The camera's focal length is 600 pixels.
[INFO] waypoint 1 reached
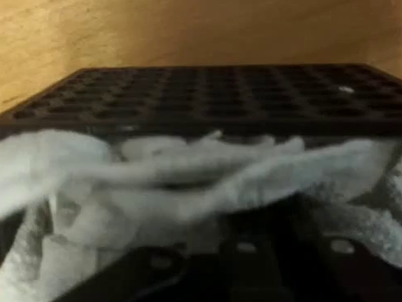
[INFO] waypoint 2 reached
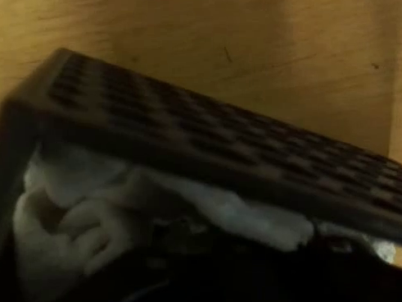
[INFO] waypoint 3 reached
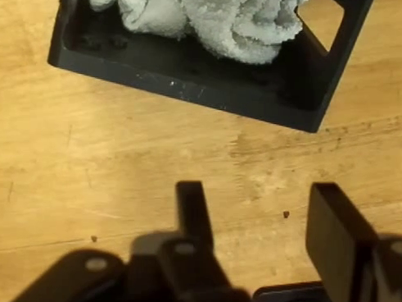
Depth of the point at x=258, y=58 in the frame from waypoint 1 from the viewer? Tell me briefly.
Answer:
It's roughly 11.3 inches from the lens.
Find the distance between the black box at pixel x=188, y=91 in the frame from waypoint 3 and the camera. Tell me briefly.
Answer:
Looks like 11.0 inches.
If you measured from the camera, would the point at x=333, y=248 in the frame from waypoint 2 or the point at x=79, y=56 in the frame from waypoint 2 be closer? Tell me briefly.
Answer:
The nearer one is the point at x=333, y=248 in the frame from waypoint 2.
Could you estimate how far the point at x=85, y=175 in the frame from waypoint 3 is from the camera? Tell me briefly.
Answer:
17.9 inches.
